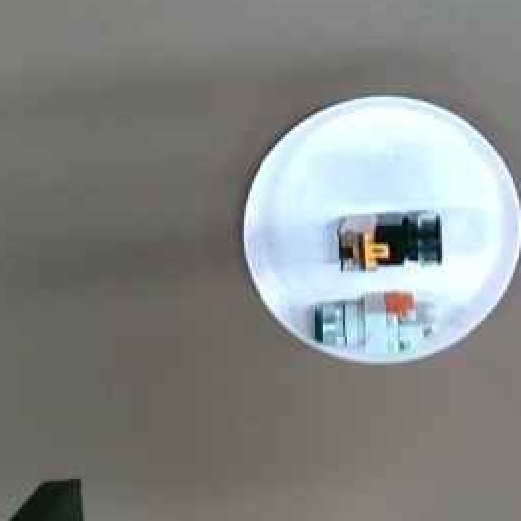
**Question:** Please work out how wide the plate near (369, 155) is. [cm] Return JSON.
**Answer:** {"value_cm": 18.4}

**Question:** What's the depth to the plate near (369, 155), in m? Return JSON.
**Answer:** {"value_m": 0.512}

